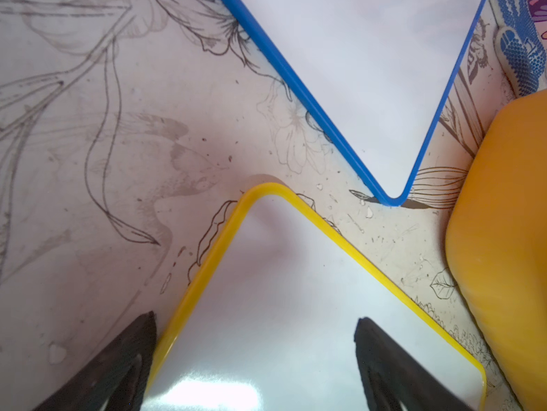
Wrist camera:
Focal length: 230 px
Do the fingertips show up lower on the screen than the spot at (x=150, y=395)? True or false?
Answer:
False
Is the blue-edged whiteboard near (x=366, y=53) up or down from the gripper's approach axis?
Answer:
Up
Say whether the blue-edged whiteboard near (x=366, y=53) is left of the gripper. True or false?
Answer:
False
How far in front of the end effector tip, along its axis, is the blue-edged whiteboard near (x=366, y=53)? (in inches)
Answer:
4.4 in
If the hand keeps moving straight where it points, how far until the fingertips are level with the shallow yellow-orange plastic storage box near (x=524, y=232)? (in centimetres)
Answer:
6.0 cm
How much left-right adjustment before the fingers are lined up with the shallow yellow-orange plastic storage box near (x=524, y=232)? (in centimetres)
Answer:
16.9 cm right
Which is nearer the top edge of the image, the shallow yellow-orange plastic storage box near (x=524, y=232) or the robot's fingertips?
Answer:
The shallow yellow-orange plastic storage box near (x=524, y=232)
